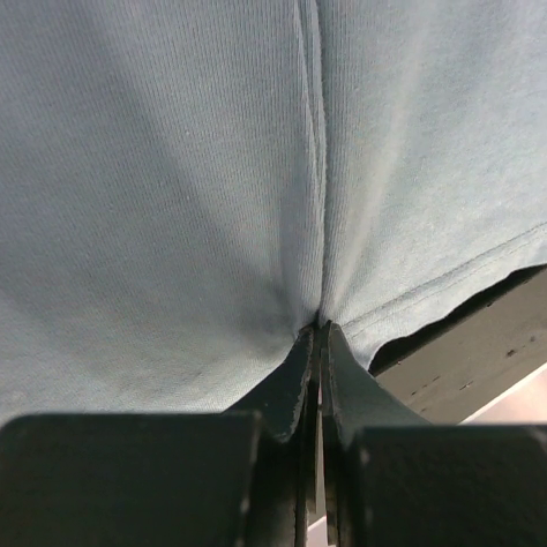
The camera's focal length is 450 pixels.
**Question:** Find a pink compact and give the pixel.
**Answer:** I'd need a view that shows the pink compact, and this one doesn't.

